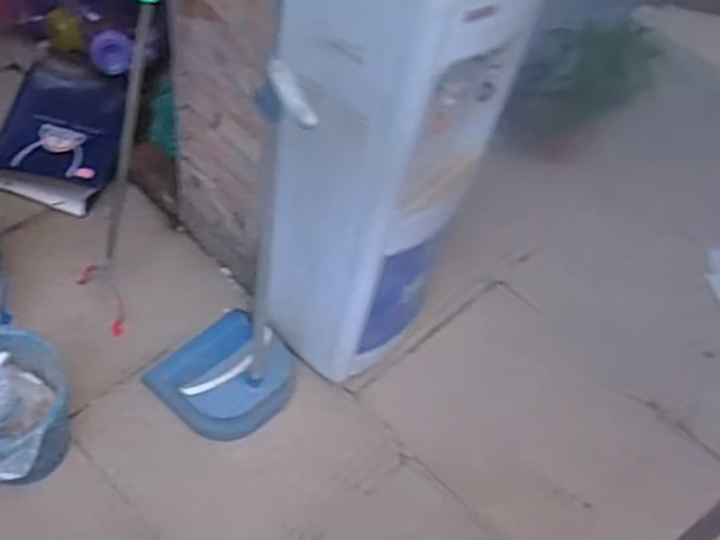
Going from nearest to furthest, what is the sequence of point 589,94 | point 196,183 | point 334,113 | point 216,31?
point 334,113
point 216,31
point 196,183
point 589,94

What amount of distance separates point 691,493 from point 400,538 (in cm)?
69.6

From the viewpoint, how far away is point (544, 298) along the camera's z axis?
2.006m

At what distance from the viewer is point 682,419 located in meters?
1.780

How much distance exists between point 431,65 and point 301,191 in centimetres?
35.0

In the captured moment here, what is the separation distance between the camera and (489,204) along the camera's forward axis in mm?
2051

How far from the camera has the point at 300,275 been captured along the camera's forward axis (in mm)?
1439

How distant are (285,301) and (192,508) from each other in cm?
43.9

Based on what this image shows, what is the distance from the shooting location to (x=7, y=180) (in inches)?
68.84

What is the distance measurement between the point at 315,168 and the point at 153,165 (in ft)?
2.266

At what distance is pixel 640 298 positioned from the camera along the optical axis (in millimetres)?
1964

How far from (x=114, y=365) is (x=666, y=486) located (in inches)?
48.95

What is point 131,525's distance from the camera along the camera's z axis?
4.501ft

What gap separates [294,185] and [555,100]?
93.4 centimetres

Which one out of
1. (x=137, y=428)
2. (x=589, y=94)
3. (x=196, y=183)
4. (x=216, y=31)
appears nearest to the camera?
(x=216, y=31)

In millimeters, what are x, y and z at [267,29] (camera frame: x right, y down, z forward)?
(-144, -364, 1192)

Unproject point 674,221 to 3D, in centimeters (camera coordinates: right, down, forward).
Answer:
(76.9, -11.2, 198.4)

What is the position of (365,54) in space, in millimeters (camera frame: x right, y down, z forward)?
(4, -297, 1095)

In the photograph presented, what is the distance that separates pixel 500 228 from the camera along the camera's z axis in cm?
205.6

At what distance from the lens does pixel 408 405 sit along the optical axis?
163.4 cm

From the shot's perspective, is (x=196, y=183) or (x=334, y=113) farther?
(x=196, y=183)

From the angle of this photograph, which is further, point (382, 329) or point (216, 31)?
point (382, 329)

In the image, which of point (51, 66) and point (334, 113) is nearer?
point (334, 113)
